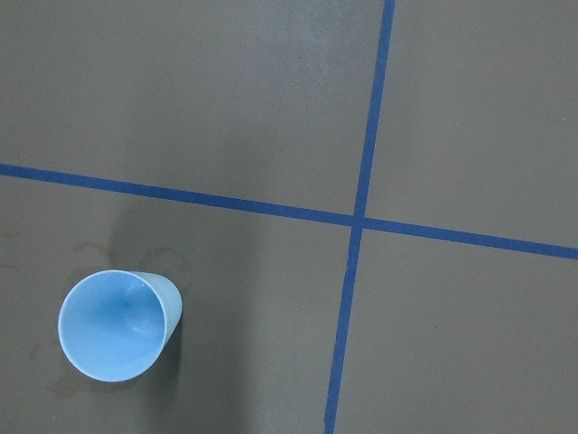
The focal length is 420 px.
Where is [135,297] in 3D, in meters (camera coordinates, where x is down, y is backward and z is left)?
(0.072, -0.368, 0.135)

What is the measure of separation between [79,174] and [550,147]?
0.430 metres

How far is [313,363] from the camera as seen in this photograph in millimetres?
371

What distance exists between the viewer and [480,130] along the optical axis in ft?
1.252

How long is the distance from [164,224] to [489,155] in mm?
302

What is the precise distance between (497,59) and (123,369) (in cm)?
41.1

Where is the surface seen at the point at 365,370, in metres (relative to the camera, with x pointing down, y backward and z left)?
(0.138, -0.372, -0.068)

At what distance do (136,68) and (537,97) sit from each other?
1.211 ft

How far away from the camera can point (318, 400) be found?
1.213 ft

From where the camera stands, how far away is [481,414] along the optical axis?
37.2cm

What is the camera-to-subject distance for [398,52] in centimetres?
38.3

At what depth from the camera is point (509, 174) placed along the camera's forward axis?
1.248ft

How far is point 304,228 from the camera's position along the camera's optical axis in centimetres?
37.6

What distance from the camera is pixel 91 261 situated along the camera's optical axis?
37.3 centimetres

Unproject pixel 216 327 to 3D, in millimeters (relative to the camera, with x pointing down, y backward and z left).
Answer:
(100, -372, 65)

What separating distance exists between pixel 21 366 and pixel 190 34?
334 millimetres

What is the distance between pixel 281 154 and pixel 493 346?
0.258m

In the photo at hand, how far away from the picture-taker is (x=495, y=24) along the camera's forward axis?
0.385 metres
